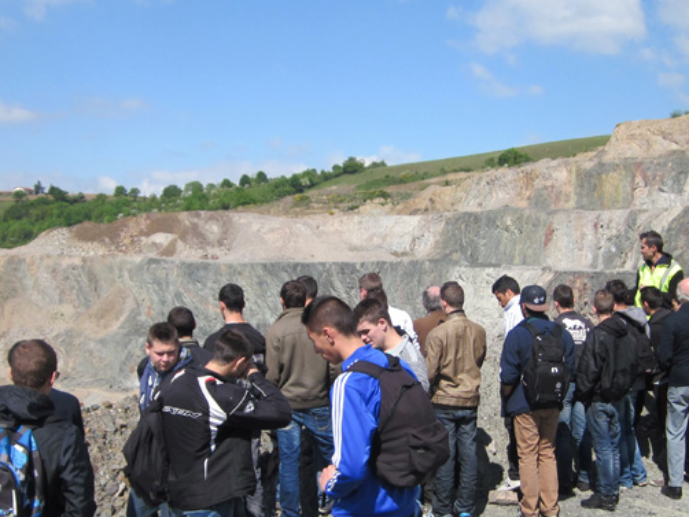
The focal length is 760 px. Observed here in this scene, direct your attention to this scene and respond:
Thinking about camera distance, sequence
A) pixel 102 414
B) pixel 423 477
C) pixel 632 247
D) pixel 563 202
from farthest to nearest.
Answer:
pixel 563 202 → pixel 632 247 → pixel 102 414 → pixel 423 477

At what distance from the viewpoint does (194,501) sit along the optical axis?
3.93 metres

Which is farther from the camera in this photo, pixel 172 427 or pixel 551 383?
pixel 551 383

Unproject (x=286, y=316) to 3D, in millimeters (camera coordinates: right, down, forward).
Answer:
(-470, 479, 6232)

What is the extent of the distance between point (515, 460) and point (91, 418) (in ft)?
13.6

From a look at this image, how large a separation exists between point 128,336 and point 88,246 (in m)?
11.9

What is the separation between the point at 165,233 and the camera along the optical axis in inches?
1602

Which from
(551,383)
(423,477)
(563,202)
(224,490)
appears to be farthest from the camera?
(563,202)

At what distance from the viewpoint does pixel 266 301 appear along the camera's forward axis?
3248 cm

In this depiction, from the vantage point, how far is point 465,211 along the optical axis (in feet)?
122

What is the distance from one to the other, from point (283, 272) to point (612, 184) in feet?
51.4

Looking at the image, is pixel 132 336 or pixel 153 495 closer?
pixel 153 495

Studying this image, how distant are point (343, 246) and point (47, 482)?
37.5 metres

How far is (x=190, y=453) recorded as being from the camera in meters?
3.94

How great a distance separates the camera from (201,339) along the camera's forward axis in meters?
29.9

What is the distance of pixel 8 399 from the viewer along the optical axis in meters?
3.43

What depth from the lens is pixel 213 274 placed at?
3301 cm

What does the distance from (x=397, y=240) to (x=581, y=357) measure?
33.4 m

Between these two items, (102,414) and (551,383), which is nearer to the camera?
(551,383)

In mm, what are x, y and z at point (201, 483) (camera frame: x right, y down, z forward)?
(-743, 1174, 3929)

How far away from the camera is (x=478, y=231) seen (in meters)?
34.7

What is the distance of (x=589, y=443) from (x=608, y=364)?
1044mm

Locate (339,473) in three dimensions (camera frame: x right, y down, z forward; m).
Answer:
(-0.02, 0.95, 3.29)
